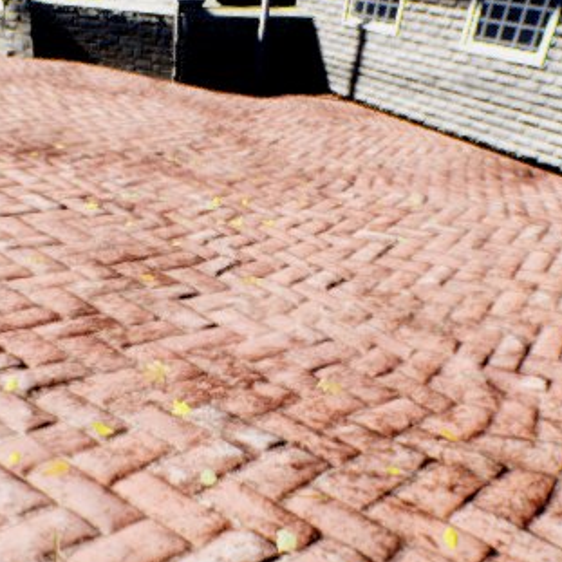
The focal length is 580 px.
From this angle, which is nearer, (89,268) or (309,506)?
(309,506)

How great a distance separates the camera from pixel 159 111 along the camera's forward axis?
6.56 metres

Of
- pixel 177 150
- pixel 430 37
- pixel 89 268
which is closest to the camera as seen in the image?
pixel 89 268

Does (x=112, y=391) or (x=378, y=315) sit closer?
(x=112, y=391)

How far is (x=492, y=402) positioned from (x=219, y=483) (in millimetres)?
1553

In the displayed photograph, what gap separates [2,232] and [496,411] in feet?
10.0

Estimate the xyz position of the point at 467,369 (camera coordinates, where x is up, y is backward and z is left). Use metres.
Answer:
(-0.47, -3.33, -0.98)

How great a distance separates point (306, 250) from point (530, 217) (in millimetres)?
2458

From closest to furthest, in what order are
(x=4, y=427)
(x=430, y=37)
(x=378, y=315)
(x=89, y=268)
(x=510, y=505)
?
(x=4, y=427)
(x=510, y=505)
(x=89, y=268)
(x=378, y=315)
(x=430, y=37)

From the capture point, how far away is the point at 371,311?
366cm

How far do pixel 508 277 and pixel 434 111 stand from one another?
4033 millimetres

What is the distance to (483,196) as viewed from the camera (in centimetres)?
590

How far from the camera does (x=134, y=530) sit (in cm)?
202

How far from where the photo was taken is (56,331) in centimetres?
284

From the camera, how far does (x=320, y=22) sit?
8878mm

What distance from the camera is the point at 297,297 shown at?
11.9ft

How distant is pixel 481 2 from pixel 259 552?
688 cm

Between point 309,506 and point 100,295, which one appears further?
point 100,295

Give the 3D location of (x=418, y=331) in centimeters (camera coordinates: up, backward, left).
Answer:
(-29, -357, -78)

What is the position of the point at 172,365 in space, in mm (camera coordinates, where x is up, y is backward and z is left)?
(-417, -2816, 547)

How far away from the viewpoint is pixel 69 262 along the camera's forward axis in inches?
134

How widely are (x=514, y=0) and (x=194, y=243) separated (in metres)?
5.33

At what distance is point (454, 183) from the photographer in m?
6.11
